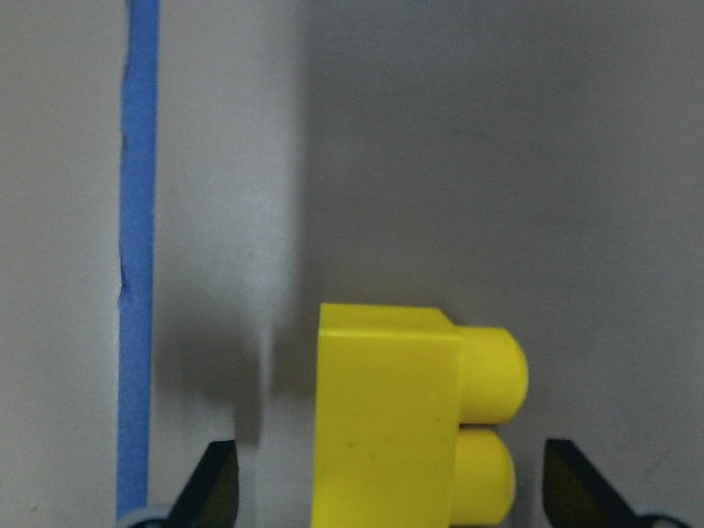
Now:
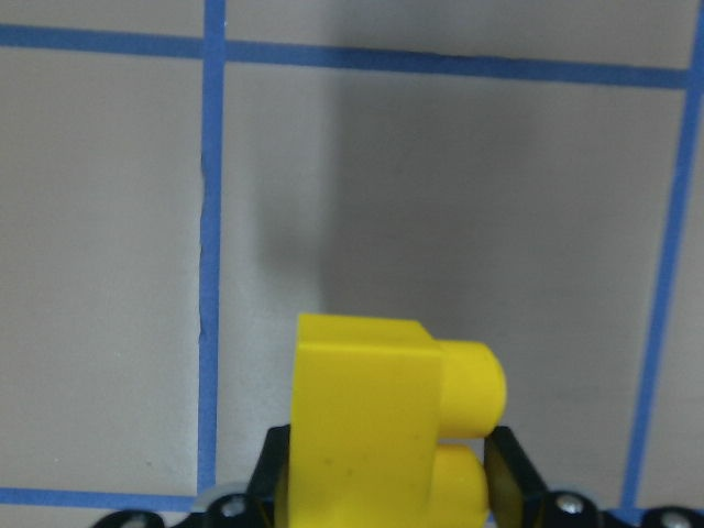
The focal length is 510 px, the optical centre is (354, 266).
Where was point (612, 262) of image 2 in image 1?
out of view
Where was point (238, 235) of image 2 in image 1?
[188, 117]
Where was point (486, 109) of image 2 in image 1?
out of view
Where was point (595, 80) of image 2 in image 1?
out of view
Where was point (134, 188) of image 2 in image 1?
[3, 24]
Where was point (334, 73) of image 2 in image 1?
out of view
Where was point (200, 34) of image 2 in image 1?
out of view
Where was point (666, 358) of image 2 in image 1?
out of view
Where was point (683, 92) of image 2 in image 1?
out of view
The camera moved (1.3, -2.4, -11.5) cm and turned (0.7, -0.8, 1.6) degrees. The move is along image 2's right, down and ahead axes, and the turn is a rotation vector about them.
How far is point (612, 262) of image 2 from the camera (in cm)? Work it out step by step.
Same point in image 1: out of view, so can't triangulate
Estimated depth ≈ 27.2 cm
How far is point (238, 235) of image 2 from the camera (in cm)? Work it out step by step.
Same point in image 1: (188, 117)
Lens distortion: small
Without the rotation = (188, 117) rotated by (-0.7, 0.8, -1.6) degrees = (192, 129)
Disparity in y = 129 - 235 = -106 px
Pixels from centre = 129 - 266 = -137 px
Depth = (focal length * move down - pixels from centre * move ahead) / disparity = (510 * (-2.4) - (-137) * (-11.5)) / (-106) = (-1224 - 1575.5) / (-106) = -2799.5 / (-106) = 26.4 cm
